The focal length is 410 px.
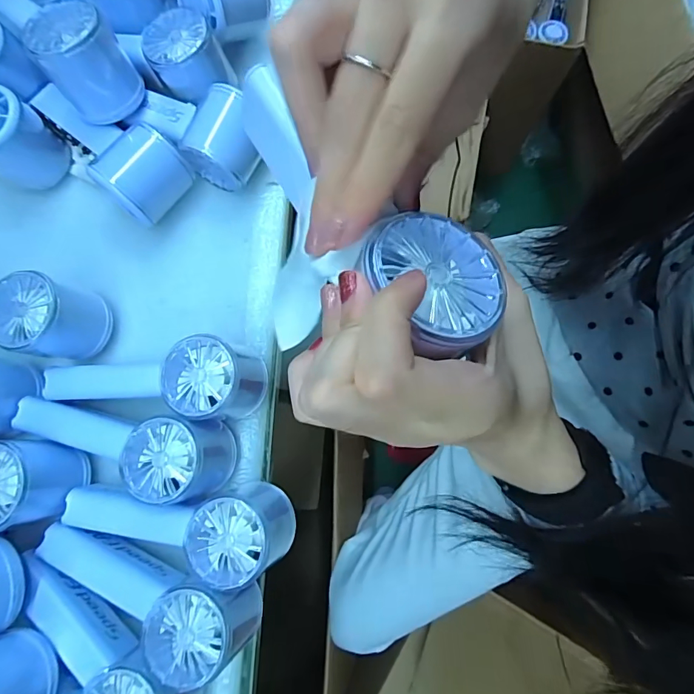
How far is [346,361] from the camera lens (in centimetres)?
12.9

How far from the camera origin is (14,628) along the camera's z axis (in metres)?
0.260

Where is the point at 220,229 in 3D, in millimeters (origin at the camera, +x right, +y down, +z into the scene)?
(-107, -100, 352)

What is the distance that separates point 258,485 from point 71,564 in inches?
5.15

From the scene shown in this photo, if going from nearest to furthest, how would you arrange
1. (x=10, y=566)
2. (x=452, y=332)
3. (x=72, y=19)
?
(x=452, y=332) → (x=10, y=566) → (x=72, y=19)

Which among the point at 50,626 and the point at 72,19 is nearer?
the point at 50,626

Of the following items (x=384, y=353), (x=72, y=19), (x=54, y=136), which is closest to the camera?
(x=384, y=353)

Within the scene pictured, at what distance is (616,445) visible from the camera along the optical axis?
0.333 metres

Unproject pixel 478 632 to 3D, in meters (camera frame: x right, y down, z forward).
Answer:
(0.247, 0.537, 0.780)

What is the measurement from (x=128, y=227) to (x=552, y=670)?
3.058ft

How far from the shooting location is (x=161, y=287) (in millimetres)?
342

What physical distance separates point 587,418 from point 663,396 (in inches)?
2.19

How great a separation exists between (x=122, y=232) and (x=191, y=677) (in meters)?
0.327

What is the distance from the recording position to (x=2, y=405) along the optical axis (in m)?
0.290

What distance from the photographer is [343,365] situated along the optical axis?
12.7 centimetres

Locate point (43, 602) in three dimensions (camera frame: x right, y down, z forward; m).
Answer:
(-0.199, 0.168, 0.273)

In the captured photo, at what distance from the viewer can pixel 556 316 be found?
363 millimetres

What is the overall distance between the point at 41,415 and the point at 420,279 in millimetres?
303

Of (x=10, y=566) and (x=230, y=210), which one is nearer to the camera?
(x=10, y=566)

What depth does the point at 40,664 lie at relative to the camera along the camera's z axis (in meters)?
0.258

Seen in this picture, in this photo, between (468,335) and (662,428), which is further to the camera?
(662,428)

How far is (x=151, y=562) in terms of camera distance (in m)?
0.287

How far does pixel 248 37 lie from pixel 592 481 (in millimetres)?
431
